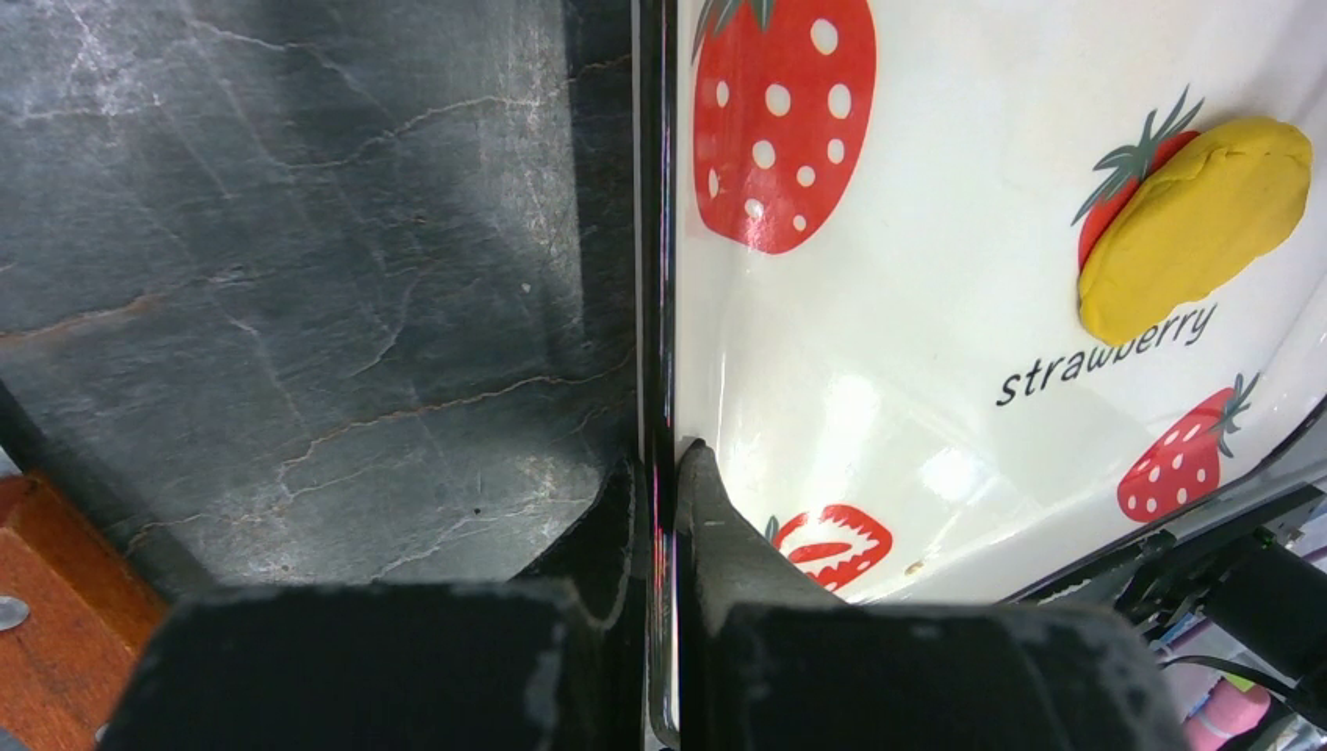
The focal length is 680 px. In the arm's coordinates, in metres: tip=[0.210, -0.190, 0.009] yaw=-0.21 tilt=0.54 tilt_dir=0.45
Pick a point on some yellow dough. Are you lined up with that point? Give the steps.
Yellow dough: at (1213, 210)
Where the gripper would land: (657, 451)
Error right in the image ≈ 0.165 m
Error up in the image ≈ 0.035 m
Image right, in the arm's axes = (cos(yaw), sin(yaw)) = (cos(-0.21), sin(-0.21)) = (0.978, -0.208)
Image up, in the arm's axes = (-sin(yaw), cos(yaw)) = (0.208, 0.978)
Move = error right · image right + error up · image up = 0.165 · (0.978, -0.208) + 0.035 · (0.208, 0.978) = (0.169, 0.000) m
New position = tip + move = (0.210, -0.190) + (0.169, 0.000) = (0.379, -0.190) m
Length of the move = √(0.169² + 0.000²) = 0.169 m
Lined up (within 0.02 m)? 0.169 ≥ 0.02, so no
